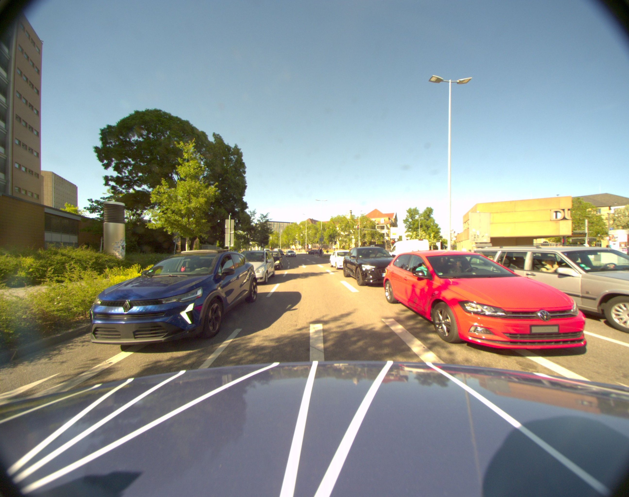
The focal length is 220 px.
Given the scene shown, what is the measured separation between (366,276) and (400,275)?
312cm

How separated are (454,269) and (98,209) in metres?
21.4

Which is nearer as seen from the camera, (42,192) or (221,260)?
(221,260)

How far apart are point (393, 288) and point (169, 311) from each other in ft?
15.5

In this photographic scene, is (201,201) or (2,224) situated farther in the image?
(2,224)

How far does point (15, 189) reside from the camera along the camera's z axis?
3264cm

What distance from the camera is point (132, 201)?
28.8 metres

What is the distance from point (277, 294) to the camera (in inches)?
332

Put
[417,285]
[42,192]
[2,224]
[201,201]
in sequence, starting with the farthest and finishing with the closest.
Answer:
[42,192], [2,224], [201,201], [417,285]

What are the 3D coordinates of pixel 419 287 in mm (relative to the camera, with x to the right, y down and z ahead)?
(1976, 688, 4186)

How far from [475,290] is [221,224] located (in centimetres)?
3632

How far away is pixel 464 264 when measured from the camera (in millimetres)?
4429

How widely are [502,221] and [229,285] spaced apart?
36246 mm

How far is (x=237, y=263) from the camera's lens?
239 inches

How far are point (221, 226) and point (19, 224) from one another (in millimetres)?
18606

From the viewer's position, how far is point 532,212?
2777cm

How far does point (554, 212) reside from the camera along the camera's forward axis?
27.1 m

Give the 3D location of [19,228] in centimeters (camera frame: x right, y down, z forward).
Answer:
(-2049, -153, 1529)

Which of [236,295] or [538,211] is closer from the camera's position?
[236,295]

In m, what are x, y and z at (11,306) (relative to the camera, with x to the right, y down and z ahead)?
(-5.96, 1.09, 4.33)

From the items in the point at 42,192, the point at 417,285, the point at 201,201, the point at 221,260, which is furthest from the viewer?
the point at 42,192

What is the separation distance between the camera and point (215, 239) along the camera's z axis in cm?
3475

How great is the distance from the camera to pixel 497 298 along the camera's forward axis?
10.6 ft
